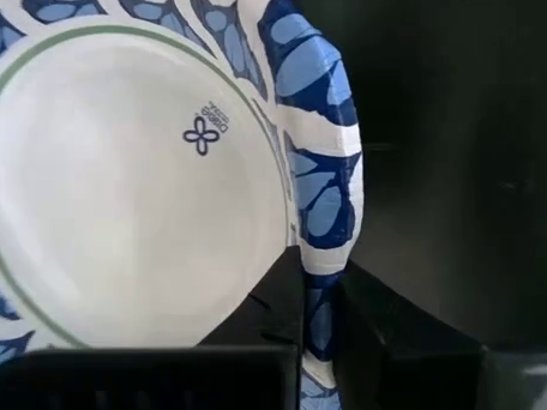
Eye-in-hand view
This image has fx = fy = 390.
A string stretched from the spot at pixel x=491, y=86 to the spot at pixel x=167, y=102 would measure 11 centimetres.
Between the spot at pixel x=167, y=102 and the spot at pixel x=491, y=86, the one that lies farther from the camera is the spot at pixel x=167, y=102.
Measured from the camera, the spot at pixel x=186, y=252 is 16 centimetres away.
A straight line from the spot at pixel x=475, y=109 to the spot at pixel x=186, y=252 would be 12 centimetres long.
Comparing the spot at pixel x=156, y=124 and the spot at pixel x=475, y=109, the more distant object is the spot at pixel x=156, y=124.
In this image, the depth of the spot at pixel x=47, y=107 is roughly 15 centimetres.
From the viewpoint of this photo, the spot at pixel x=92, y=179 is 16 centimetres away.
